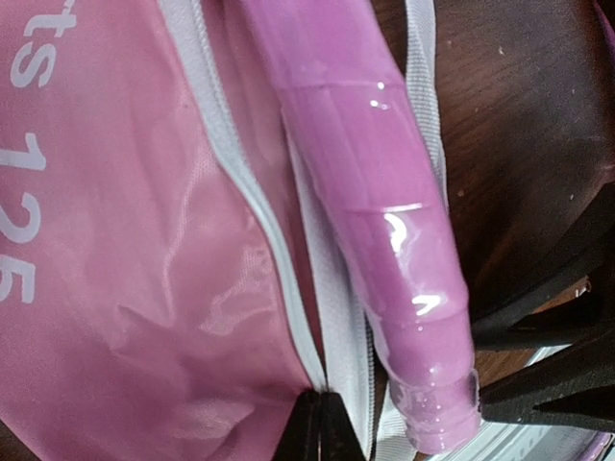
Relative to the camera, the handle near (375,192) sits at a depth of 0.06 meters.
Point (567,132) is at a depth of 0.12 meters.
Of point (250,415) and point (299,439), the camera is farther from point (250,415).
Along the camera's viewing axis, point (333,279) is 0.08 meters out.
The picture puts point (186,279) at a depth of 0.08 meters.
Relative to the camera, point (405,298) sits at a depth of 0.07 meters.
The distance of point (567,132) from point (250,415) is about 0.18 meters.
